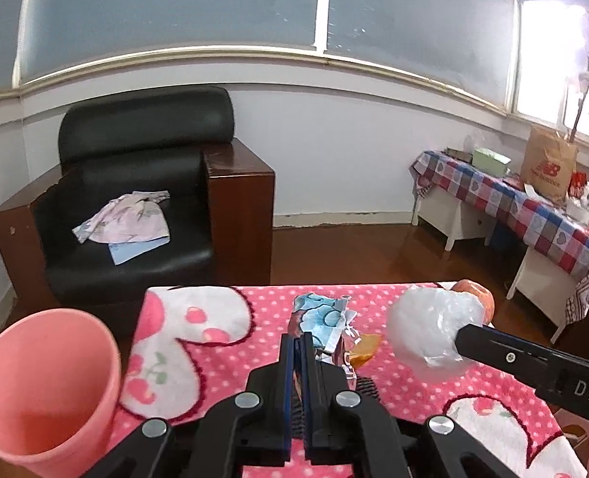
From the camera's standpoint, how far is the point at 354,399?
0.074 m

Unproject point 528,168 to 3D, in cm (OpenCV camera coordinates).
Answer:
(130.0, -43.3, 125.9)

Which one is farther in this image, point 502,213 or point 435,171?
point 435,171

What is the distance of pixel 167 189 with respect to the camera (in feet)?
3.697

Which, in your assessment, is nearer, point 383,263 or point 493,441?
point 493,441

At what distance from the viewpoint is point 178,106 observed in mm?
1123

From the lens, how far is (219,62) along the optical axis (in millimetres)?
1174

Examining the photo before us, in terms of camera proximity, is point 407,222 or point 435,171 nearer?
point 435,171

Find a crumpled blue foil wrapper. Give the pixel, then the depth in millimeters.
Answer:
[317,321], 145 millimeters

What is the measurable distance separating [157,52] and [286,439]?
147.5cm

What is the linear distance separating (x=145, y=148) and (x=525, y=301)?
6.634 ft

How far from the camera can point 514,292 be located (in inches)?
48.38

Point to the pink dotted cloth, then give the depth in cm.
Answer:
(222, 360), 30.8 cm

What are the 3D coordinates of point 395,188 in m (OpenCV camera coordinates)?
(0.650, -0.335, 1.834)

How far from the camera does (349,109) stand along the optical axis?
4.944ft

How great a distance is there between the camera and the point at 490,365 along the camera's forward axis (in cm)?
12.5

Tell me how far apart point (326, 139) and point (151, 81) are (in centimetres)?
94.9

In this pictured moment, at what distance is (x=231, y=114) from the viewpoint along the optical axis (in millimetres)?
1202

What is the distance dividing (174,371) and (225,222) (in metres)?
0.557
